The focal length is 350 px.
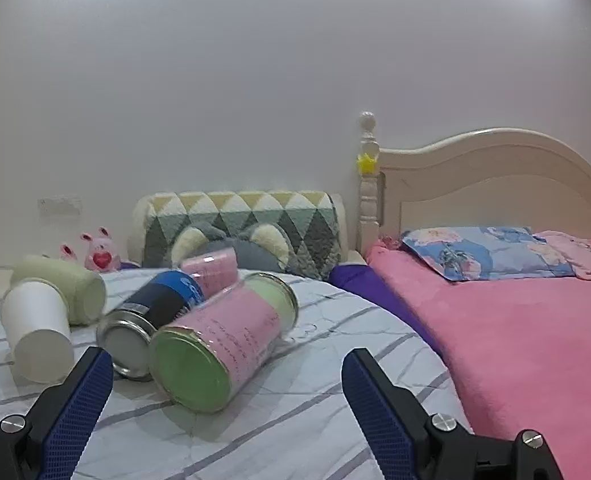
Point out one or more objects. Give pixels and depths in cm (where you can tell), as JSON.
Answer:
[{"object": "blue can", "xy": [156, 313], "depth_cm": 25.5}, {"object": "pale green cup", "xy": [61, 287]}, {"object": "pink bed", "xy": [545, 326]}, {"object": "small pink cup", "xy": [209, 269], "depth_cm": 40.2}, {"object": "pink-and-green canister", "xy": [227, 344], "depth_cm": 21.2}]

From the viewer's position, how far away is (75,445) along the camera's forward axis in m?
0.067

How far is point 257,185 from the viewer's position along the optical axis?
1.308 metres

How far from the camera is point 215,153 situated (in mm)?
1272

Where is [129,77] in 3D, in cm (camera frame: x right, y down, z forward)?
(-62.5, -66.5, 117.8)

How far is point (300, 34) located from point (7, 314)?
1.325m

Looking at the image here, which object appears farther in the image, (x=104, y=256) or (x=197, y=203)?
(x=197, y=203)

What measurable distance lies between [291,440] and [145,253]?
3.484 feet

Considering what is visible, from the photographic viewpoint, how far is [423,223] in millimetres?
1349

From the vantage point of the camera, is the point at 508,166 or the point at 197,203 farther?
the point at 508,166

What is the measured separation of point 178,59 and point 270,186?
0.621 m

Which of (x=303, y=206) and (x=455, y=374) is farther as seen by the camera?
(x=303, y=206)

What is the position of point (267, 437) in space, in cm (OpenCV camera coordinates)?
(-1.3, 11.9, 19.0)

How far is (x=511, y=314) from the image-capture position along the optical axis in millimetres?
720

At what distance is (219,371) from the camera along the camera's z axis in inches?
7.80

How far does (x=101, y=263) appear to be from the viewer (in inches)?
36.25

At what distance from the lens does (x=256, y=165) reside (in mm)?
1292

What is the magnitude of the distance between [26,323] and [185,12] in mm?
1363
